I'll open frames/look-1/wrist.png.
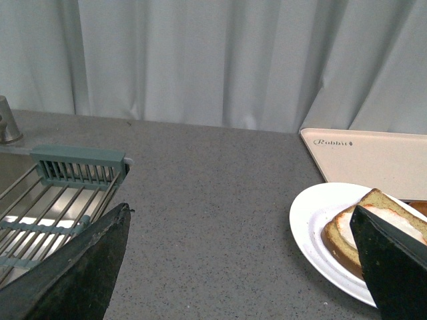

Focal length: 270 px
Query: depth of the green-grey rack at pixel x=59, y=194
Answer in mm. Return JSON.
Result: {"value_mm": 513}
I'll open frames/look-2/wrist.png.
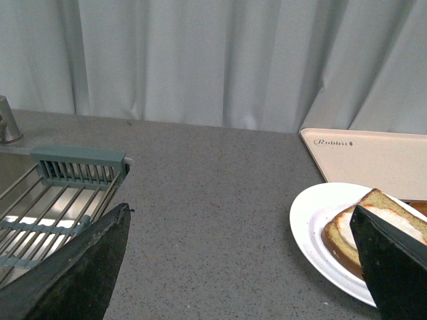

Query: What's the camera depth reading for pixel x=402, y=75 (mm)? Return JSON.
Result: {"value_mm": 602}
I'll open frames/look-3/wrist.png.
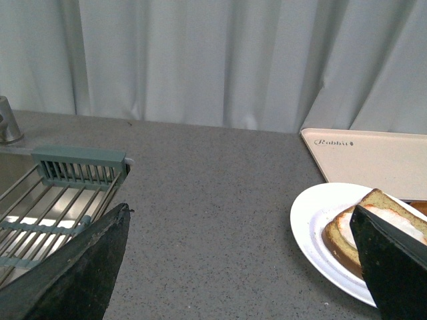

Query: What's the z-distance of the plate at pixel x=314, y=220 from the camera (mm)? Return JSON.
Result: {"value_mm": 413}
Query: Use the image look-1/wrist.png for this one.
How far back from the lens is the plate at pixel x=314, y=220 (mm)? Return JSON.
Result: {"value_mm": 415}
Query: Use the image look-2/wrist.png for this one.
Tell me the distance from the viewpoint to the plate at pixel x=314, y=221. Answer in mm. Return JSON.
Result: {"value_mm": 414}
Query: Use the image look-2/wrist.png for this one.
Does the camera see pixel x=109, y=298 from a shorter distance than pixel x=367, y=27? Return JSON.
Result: {"value": true}
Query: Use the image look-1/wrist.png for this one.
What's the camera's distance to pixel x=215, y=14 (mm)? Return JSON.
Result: {"value_mm": 555}
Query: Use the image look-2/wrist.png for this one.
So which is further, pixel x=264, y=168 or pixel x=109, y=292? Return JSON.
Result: {"value": "pixel x=264, y=168"}
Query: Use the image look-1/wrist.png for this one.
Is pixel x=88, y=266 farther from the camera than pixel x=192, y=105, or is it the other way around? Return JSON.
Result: {"value": "pixel x=192, y=105"}
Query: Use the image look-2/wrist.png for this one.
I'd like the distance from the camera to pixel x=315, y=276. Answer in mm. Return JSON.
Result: {"value_mm": 347}
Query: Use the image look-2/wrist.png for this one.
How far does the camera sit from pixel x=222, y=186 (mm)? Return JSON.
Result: {"value_mm": 497}
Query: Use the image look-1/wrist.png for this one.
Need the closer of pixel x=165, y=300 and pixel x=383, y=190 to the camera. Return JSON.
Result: {"value": "pixel x=165, y=300"}
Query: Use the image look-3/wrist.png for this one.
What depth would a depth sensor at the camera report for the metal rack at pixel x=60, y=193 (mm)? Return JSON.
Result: {"value_mm": 516}
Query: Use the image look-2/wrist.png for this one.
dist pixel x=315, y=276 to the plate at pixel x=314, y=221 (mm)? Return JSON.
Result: {"value_mm": 93}
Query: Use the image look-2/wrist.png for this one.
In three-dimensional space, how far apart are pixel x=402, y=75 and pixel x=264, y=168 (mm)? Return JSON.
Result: {"value_mm": 389}
